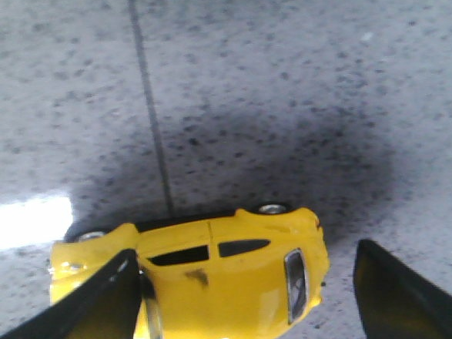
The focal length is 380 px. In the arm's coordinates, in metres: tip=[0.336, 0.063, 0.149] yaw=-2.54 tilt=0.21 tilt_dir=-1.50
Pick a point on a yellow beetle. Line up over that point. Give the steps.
Yellow beetle: at (229, 281)
Where the gripper would land: (253, 274)
Offset right in the picture ≈ -0.007 m
Offset up in the picture ≈ 0.001 m
Picture right, in the arm's axes = (cos(yaw), sin(yaw)) = (cos(-2.54), sin(-2.54)) = (-0.824, -0.566)
Picture up, in the arm's axes = (-sin(yaw), cos(yaw)) = (0.566, -0.824)
Move = offset right × picture right + offset up × picture up = -0.007 × (-0.824, -0.566) + 0.001 × (0.566, -0.824) = (0.006, 0.003) m
New position = tip + move = (0.336, 0.063) + (0.006, 0.003) = (0.342, 0.066) m
Length of the move = √(0.006² + 0.003²) = 0.007 m
Lined up before the move (within 0.02 m)? 0.007 < 0.02, so yes
